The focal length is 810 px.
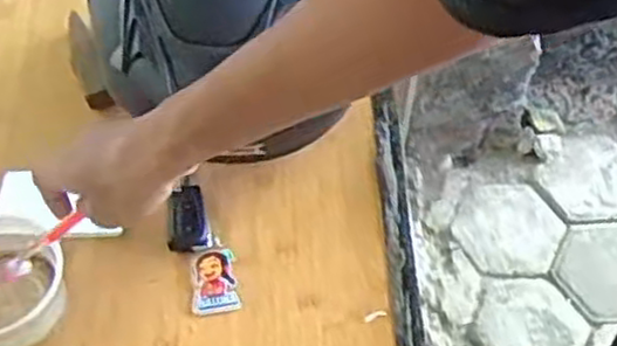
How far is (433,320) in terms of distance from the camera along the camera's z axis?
1.430m

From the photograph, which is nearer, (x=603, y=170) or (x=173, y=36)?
(x=173, y=36)

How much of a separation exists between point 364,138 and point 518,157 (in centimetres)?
91.5

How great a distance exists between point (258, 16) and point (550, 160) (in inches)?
45.08

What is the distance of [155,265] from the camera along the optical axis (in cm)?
72.4

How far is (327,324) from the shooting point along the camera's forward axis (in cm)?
67.6

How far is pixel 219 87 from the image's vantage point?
50.7 centimetres

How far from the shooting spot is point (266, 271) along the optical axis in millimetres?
714

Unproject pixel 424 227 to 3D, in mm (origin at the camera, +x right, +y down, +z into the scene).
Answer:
(224, 105, 1562)

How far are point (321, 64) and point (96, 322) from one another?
347 millimetres

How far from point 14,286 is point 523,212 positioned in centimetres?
109.0

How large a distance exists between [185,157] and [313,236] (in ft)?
0.768

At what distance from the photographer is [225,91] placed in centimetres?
50.3

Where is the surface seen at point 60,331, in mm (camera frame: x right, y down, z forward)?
(-213, 136, 691)

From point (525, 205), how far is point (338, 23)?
1.179 m

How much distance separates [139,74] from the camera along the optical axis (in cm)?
61.1

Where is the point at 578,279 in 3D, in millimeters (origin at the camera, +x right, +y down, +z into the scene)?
(486, 192, 1450)

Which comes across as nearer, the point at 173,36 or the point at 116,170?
the point at 116,170

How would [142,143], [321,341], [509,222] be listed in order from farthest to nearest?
[509,222] > [321,341] > [142,143]

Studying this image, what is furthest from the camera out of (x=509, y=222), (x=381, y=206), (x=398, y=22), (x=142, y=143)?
(x=509, y=222)

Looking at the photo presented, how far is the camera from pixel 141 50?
0.605m

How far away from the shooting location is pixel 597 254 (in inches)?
58.45
